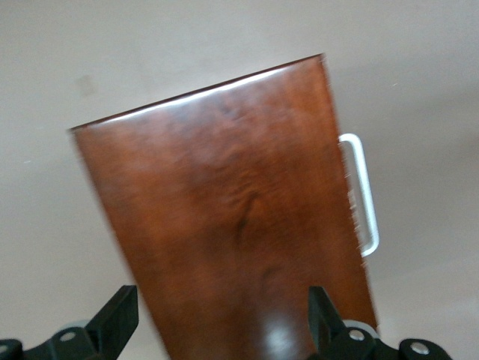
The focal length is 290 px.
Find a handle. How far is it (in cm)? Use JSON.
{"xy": [352, 139], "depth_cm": 50.0}
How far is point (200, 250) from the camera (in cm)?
31.4
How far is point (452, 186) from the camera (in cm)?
52.8
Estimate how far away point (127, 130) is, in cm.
28.2
